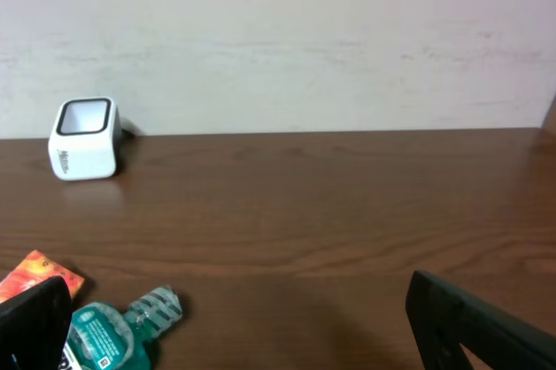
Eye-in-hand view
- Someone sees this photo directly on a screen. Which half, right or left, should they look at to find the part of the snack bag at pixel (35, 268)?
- Left.
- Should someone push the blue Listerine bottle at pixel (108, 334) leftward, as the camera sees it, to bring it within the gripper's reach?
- No.
